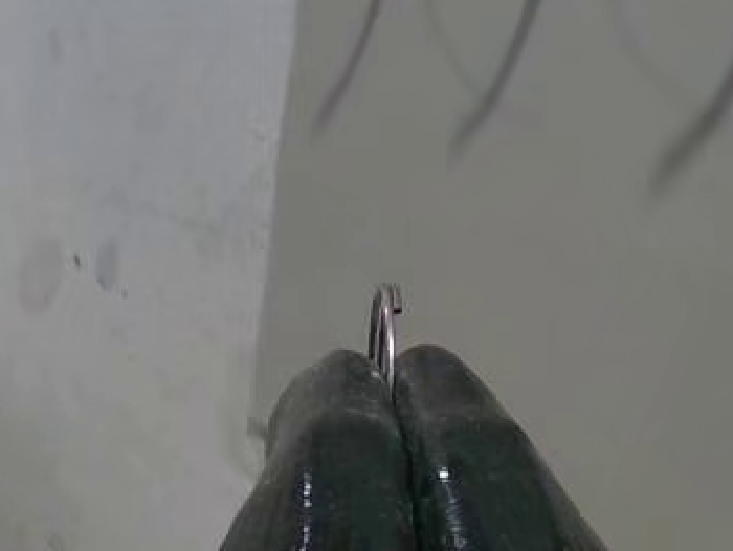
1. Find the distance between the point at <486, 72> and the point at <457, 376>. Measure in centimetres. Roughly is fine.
15
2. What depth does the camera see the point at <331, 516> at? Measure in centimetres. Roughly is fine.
6
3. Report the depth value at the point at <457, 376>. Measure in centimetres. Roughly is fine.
9
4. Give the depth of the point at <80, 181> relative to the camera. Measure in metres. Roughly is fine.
0.45
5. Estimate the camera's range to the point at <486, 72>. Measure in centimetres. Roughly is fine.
23
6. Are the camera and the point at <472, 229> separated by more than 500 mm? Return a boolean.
false
